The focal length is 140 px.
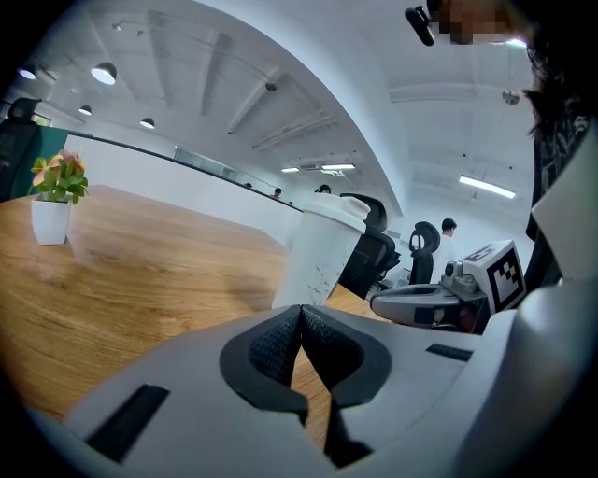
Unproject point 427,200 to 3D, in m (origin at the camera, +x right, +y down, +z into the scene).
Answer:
(3.695, -1.083, 3.179)

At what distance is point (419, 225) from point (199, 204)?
4.166 feet

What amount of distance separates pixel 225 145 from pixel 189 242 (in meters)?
6.106

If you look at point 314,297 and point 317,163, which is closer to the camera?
point 314,297

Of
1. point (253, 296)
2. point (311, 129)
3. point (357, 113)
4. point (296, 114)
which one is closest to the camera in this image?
point (253, 296)

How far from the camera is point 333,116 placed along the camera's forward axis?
4.330ft

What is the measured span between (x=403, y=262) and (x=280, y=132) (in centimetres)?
554.3

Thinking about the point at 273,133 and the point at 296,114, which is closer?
the point at 296,114

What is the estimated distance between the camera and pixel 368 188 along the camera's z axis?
4459 mm

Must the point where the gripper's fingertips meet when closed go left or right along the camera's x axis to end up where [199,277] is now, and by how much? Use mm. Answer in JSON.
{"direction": "left", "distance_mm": 187}

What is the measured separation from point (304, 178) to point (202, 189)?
593.5 cm

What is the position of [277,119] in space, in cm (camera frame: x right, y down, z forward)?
(-67.6, -355.9, 350.0)

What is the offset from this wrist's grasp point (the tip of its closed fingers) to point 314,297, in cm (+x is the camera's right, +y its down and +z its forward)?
(1.1, 2.1, 5.7)

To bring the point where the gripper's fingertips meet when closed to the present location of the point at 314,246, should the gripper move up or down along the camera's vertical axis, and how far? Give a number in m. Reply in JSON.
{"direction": "up", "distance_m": 0.044}

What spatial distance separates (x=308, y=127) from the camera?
10.927ft

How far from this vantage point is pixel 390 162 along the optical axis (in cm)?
209.4

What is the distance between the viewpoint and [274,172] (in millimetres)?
6144

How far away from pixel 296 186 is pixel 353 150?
3.134m

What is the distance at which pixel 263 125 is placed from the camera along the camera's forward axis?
12.949 ft

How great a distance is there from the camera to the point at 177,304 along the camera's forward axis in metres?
0.141

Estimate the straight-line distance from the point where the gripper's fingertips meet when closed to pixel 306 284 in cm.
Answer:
5.6

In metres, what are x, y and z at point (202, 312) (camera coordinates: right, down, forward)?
(-0.129, 0.099, 0.152)

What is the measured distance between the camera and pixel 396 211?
3486 mm

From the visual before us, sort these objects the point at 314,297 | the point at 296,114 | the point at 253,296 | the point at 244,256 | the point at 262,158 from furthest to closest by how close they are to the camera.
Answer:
the point at 262,158
the point at 296,114
the point at 244,256
the point at 253,296
the point at 314,297

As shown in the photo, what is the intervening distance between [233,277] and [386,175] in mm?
2733

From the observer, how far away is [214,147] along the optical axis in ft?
14.149

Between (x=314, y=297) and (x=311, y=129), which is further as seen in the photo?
(x=311, y=129)
